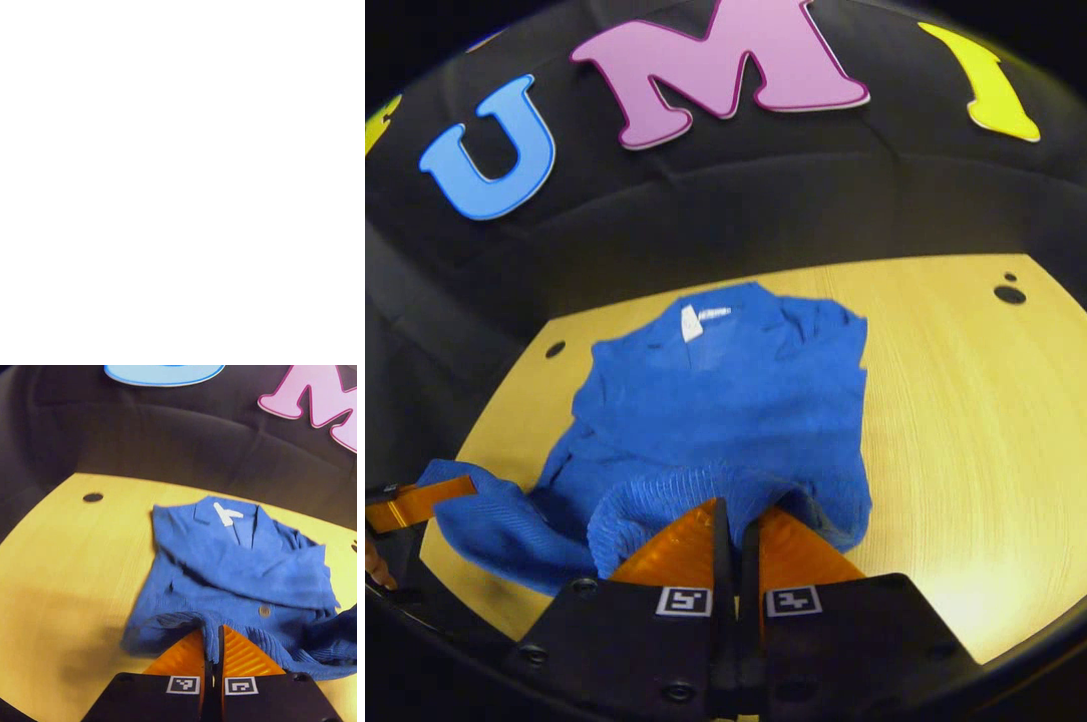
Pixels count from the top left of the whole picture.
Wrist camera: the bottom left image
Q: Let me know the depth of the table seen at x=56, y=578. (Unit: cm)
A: 32
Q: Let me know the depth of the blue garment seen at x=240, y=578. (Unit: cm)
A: 33
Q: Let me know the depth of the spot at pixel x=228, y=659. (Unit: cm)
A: 9
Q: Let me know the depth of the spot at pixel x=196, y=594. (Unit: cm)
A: 31
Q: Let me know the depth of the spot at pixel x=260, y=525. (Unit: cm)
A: 51
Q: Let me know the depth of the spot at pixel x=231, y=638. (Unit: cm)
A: 11
